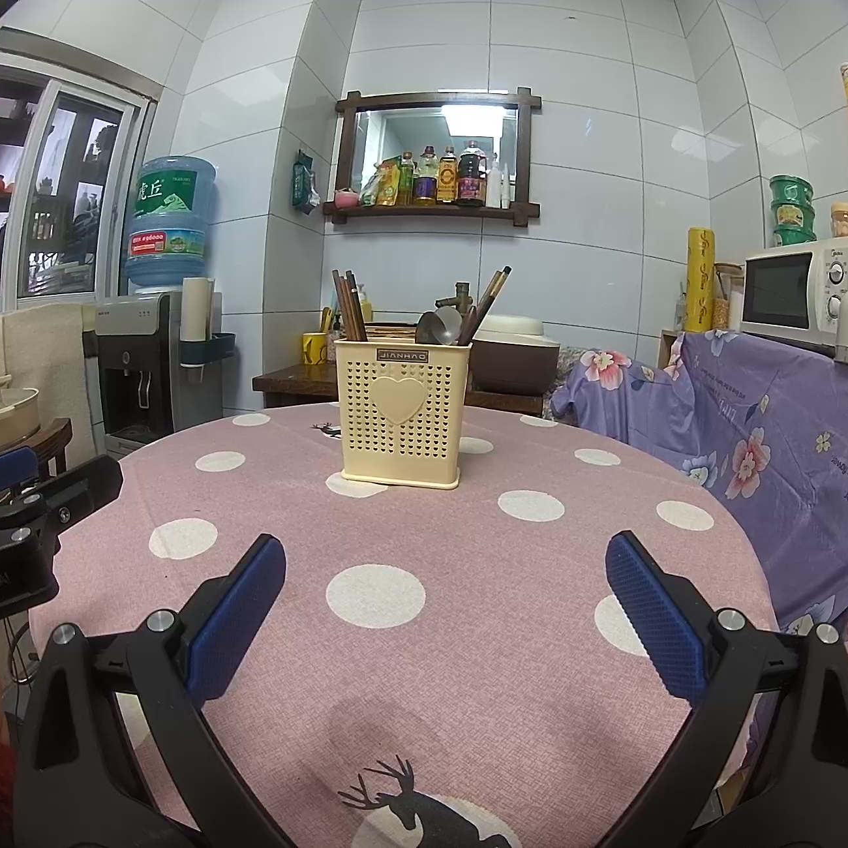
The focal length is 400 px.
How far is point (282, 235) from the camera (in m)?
1.093
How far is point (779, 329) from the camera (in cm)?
72.6
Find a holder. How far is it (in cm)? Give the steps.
Pixel: (403, 418)
Opposite edges: (340, 407), (462, 417)
Apparent size = √((462 - 340)² + (417 - 407)²) = 122 px
Physical size ≈ 13.1 cm
Distance from the camera = focal length × physical size / apparent size = 400 × 13.1 / 122 = 43.0 cm
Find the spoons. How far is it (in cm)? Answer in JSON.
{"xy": [436, 327], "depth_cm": 44.2}
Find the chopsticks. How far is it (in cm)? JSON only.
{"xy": [351, 307], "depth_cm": 45.2}
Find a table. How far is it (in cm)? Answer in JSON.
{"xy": [511, 685], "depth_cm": 18.6}
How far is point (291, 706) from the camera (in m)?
0.159
